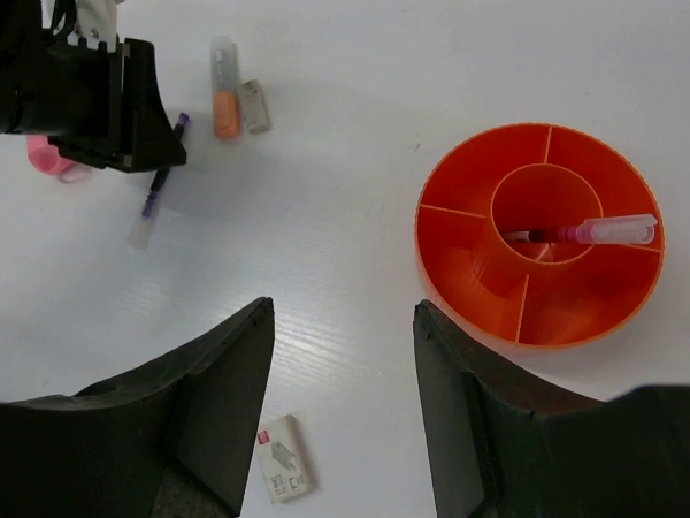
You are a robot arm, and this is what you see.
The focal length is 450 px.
Estimate the camera's range to the surface at x=527, y=205. Answer in cm. Roughly is fine. Just the number.
29
What's the camera's distance to the surface at x=559, y=109 in cm? Roughly is fine. Just the number.
40
closer to camera: the surface at x=209, y=235 or the surface at x=626, y=348?
surface at x=626, y=348
At what distance from the camera does the surface at x=214, y=297 appear in cm? Roughly is fine. Just the number.
39
Can you tell me whether the surface at x=237, y=155 or the surface at x=652, y=310 is closer to the camera?
surface at x=652, y=310
Kindly provide the distance between the surface at x=209, y=235 and the surface at x=626, y=348. Answer in cm. Roughly is fine. Just the number.
35
